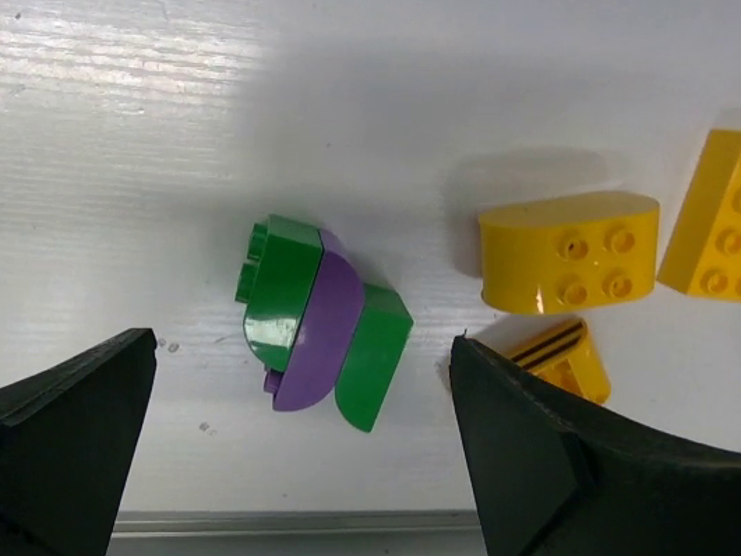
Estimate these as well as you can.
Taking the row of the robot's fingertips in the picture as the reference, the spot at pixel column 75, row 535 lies below it.
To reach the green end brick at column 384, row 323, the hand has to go right.
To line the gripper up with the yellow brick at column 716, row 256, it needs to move 158 millimetres to the right.
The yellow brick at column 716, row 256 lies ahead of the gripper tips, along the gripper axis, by 61 millimetres.
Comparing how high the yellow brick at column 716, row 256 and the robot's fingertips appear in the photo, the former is higher.
